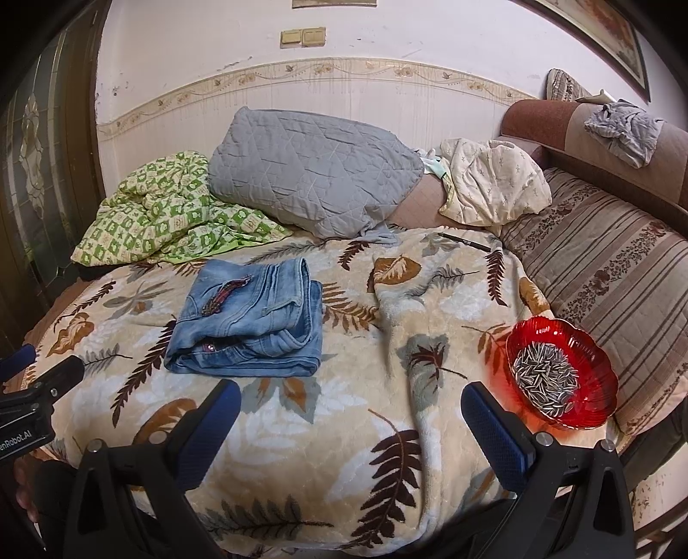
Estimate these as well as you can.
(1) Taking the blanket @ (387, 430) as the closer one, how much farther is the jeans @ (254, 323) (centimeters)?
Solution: 4.3 centimeters, approximately.
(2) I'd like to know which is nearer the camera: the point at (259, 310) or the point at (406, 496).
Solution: the point at (406, 496)
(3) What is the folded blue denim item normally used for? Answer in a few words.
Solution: Wearing as clothing
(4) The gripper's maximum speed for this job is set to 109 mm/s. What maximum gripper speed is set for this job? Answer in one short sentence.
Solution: The maximum gripper speed is 109 mm/s.
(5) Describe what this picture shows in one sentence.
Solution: A robot's grippers reach toward a sofa covered with a patterned cloth that holds folded clothing, a dish of small items, and some bunched fabrics and cushions.
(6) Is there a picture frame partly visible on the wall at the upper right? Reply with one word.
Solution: Yes
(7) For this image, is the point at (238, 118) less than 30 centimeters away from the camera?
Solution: No.
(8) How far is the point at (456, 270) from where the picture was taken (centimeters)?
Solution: The depth is 53.3 centimeters.
